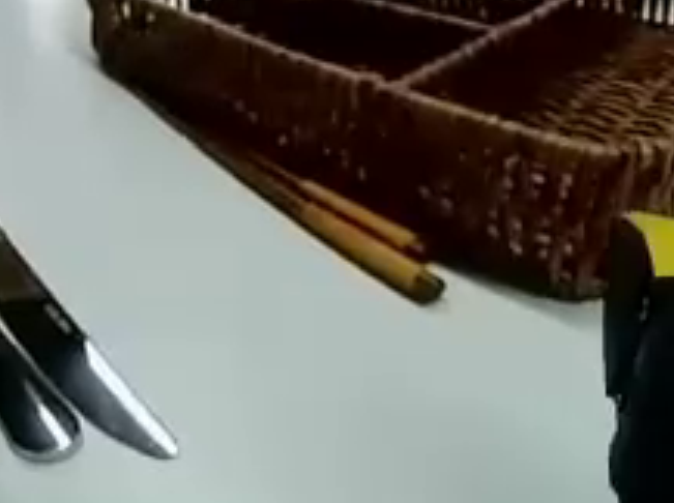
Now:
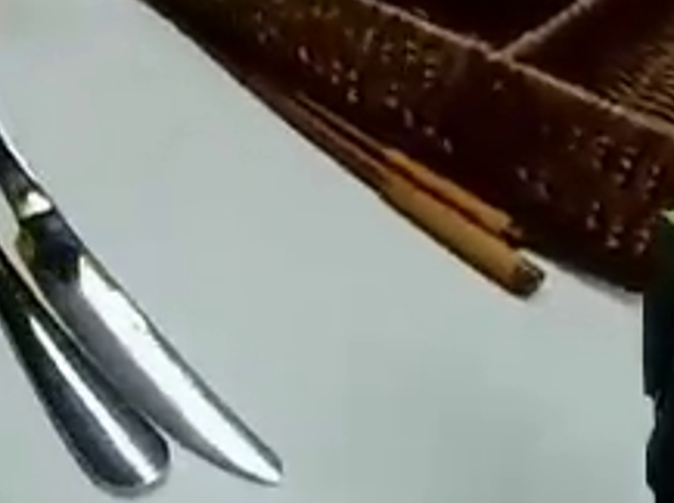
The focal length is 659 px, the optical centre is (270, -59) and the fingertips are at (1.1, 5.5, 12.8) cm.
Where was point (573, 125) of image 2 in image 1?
[459, 141]
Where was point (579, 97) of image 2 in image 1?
[457, 114]
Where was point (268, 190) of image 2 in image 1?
[196, 224]
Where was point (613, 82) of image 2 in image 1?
[538, 108]
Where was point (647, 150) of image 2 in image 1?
[524, 154]
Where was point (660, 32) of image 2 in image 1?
[599, 60]
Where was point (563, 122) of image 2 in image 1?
[449, 139]
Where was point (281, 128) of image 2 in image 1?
[216, 172]
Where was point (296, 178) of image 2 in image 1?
[228, 215]
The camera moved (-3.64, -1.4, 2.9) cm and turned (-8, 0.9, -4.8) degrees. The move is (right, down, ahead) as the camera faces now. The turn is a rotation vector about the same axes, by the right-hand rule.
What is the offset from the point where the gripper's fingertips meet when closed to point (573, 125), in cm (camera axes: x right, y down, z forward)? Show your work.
Same point in image 1: (459, 141)
Lens distortion: too large to triangulate
Depth: about 17.0 cm
Right of the camera: about 8.7 cm
Down from the camera: about 5.3 cm
From the fingertips = (right, down, depth) - fingertips = (8.7, 5.3, 17.0) - (1.1, 5.5, 12.8) = (7.6, -0.2, 4.2) cm
Between the fingers? no
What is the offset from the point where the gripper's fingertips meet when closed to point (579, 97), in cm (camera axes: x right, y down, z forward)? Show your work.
Same point in image 1: (457, 114)
Lens distortion: too large to triangulate
Depth: about 16.9 cm
Right of the camera: about 8.8 cm
Down from the camera: about 4.5 cm
From the fingertips = (right, down, depth) - fingertips = (8.8, 4.5, 16.9) - (1.1, 5.5, 12.8) = (7.7, -1.0, 4.1) cm
Between the fingers? no
